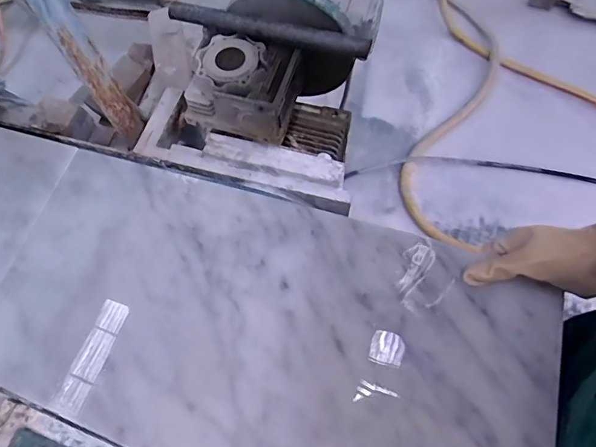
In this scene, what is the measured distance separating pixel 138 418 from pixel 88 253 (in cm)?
20.4

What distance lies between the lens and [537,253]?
0.463 meters

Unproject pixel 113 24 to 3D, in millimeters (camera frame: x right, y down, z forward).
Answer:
(-643, -693, 1437)

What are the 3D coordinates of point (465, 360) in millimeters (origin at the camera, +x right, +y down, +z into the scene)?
(157, 130, 472)

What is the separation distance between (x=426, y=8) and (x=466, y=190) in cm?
77.1

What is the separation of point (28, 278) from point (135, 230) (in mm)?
145

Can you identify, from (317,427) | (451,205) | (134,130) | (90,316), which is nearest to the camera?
(317,427)

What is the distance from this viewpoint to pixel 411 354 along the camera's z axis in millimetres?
479

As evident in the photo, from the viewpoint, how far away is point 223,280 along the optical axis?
0.515 m

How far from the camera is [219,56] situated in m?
0.557

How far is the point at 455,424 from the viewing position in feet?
1.484

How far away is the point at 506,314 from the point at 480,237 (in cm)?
91.9

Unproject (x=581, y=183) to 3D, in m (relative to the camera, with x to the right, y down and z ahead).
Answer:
(0.813, -0.124, 1.420)

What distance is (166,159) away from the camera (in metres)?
0.642

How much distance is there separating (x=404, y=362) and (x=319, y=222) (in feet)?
0.558

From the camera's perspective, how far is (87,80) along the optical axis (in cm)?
54.4

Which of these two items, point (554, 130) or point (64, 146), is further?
point (554, 130)

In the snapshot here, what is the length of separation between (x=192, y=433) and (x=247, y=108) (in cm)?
36.7

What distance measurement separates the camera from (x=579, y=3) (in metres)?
1.748

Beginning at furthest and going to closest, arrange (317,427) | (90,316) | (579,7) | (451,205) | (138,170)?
(579,7), (451,205), (138,170), (90,316), (317,427)

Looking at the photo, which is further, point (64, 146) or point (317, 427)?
point (64, 146)

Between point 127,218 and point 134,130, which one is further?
point 134,130

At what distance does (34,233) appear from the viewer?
1.801 feet
